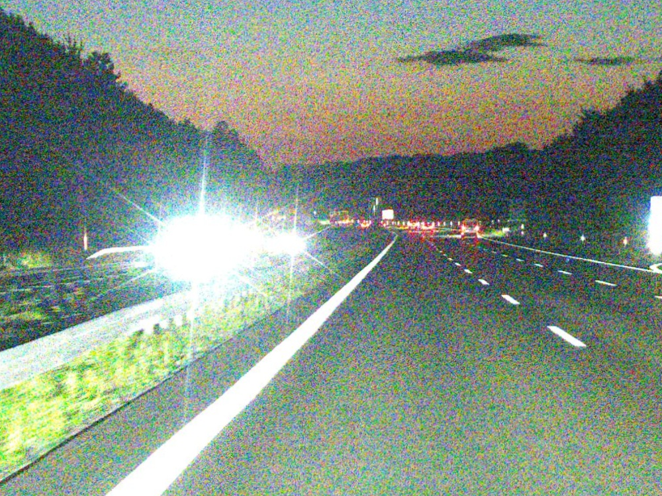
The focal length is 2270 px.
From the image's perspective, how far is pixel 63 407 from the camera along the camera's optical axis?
1777 cm

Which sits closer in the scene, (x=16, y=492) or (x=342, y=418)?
(x=16, y=492)

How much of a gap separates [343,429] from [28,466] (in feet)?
10.5

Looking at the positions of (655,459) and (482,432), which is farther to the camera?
(482,432)

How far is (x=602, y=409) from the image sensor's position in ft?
66.1

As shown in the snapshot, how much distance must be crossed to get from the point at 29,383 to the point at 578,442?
4.15m

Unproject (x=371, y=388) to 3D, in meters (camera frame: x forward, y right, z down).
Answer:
(22.52, 0.39, 1.39)

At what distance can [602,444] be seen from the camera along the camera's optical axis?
16.7 m

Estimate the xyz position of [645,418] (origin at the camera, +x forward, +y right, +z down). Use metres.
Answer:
(18.91, 2.63, 1.42)

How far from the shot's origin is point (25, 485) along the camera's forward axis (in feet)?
48.4

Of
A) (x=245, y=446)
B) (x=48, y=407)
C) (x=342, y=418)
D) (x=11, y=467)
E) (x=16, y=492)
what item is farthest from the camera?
(x=342, y=418)

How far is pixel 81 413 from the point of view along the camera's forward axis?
17768mm

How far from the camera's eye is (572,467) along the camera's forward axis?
15.1 metres

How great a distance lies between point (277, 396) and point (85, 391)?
1.80 m

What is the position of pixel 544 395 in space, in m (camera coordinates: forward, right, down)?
(21.60, 2.04, 1.40)

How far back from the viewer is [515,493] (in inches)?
536

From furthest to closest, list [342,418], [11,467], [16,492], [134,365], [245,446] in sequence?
[134,365] > [342,418] > [245,446] > [11,467] > [16,492]

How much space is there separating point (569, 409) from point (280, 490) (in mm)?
6817

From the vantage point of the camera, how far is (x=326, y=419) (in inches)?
735

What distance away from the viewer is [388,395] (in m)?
21.5

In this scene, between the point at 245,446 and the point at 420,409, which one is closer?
the point at 245,446

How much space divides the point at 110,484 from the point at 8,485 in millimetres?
1029

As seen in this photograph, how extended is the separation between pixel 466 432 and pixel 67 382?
4.85m
